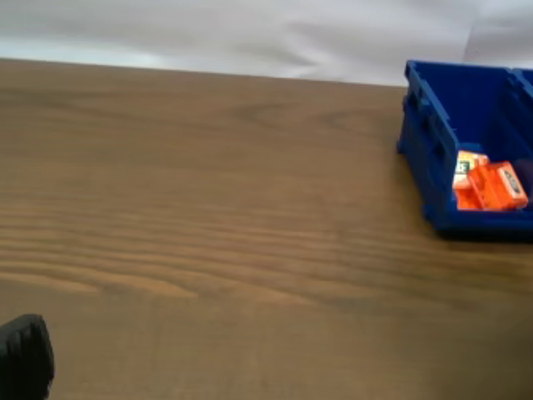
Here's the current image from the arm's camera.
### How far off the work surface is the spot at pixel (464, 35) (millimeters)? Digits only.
73

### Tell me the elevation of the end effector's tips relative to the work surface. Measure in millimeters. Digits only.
168

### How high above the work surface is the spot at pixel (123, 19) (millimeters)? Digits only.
57

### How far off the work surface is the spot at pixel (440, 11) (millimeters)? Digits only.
98

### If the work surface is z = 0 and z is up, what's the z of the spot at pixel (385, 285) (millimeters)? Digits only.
0

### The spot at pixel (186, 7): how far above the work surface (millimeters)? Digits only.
76

